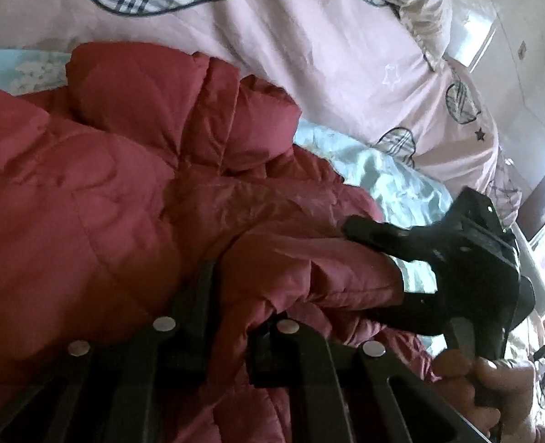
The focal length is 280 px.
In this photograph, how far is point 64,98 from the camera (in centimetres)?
18.0

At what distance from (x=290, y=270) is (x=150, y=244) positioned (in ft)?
0.223

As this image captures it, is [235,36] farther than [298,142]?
No

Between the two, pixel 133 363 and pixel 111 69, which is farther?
pixel 111 69

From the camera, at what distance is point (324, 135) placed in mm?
451

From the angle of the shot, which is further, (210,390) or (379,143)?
(379,143)

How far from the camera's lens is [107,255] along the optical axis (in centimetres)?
10.8

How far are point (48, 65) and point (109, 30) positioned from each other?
3.15 inches

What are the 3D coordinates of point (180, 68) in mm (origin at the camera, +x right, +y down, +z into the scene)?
(-82, -142, 224)

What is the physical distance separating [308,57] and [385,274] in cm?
31.8

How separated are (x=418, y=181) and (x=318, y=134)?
0.317m

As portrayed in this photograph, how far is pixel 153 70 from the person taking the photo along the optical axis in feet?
0.681

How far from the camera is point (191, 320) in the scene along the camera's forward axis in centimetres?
8.1

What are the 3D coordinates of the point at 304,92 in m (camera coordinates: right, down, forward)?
(0.054, -0.193, 0.396)

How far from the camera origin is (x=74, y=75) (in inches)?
6.85

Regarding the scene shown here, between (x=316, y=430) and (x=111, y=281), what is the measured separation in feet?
0.325

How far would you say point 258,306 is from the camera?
0.086 meters

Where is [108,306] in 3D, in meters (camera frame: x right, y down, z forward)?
(-0.066, 0.037, 0.099)

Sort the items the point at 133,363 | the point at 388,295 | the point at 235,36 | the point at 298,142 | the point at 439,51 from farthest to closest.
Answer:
the point at 439,51
the point at 298,142
the point at 235,36
the point at 388,295
the point at 133,363

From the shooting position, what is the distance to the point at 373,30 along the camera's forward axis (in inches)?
14.67

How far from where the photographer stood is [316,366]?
0.219ft

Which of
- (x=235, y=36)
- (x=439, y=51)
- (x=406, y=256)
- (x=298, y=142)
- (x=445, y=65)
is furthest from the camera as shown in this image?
(x=445, y=65)

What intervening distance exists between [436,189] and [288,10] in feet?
1.810
